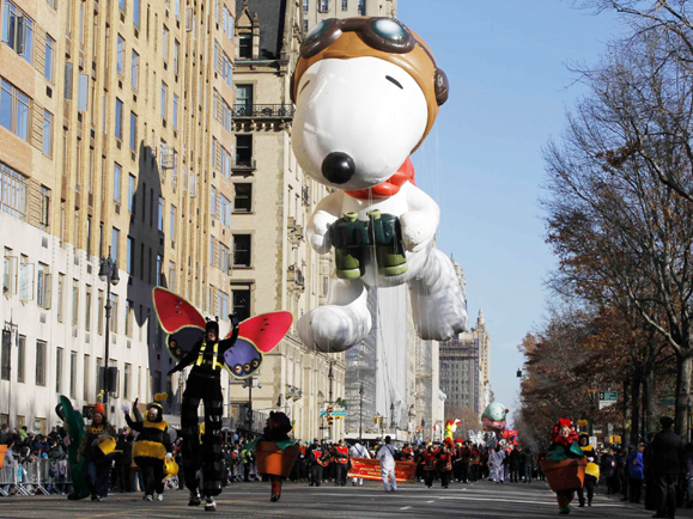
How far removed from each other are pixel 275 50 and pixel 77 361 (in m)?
40.2

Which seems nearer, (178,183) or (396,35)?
(396,35)

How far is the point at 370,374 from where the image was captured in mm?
41907

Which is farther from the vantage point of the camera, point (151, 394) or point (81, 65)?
point (151, 394)

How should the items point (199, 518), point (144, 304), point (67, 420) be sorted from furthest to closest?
point (144, 304) > point (67, 420) > point (199, 518)

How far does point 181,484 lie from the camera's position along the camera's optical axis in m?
34.4

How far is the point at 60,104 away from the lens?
41956 mm

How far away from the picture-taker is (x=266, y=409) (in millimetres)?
71744

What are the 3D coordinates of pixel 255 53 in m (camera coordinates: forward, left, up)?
(77.93, 5.48, 12.43)

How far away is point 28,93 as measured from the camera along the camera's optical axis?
127 ft

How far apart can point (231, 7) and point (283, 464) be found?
49.6 meters

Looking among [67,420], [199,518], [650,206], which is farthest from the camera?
[650,206]

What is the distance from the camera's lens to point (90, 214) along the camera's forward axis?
45.3m

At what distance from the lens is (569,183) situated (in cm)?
3898

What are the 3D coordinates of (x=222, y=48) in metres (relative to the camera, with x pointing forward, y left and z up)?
(64.37, 6.19, 10.51)

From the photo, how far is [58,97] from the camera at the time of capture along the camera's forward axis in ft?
137

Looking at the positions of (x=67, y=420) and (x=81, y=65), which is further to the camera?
(x=81, y=65)

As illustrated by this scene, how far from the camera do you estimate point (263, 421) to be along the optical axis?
6587 centimetres

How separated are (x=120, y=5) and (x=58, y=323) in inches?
550

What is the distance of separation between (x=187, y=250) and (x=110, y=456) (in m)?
37.7

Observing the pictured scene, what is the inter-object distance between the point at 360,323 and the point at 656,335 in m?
36.3

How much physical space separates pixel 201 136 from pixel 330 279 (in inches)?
1699

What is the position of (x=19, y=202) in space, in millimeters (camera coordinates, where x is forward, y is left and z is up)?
(38080, 9617, 1673)
